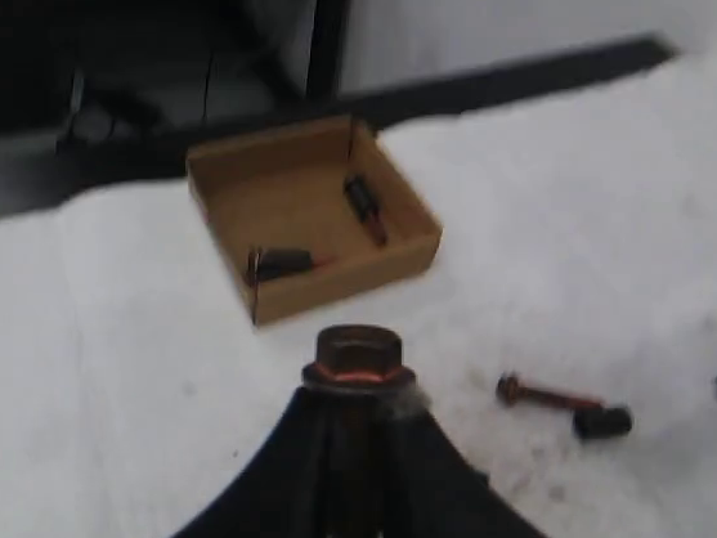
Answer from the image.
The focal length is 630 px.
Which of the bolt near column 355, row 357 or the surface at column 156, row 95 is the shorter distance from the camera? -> The bolt near column 355, row 357.
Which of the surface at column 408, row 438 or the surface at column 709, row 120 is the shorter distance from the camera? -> The surface at column 408, row 438.
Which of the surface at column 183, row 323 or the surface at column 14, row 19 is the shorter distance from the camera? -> The surface at column 183, row 323.
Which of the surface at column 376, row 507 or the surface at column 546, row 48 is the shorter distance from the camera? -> The surface at column 376, row 507.
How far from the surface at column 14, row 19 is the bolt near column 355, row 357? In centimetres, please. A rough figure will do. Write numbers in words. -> One hundred seventy centimetres.
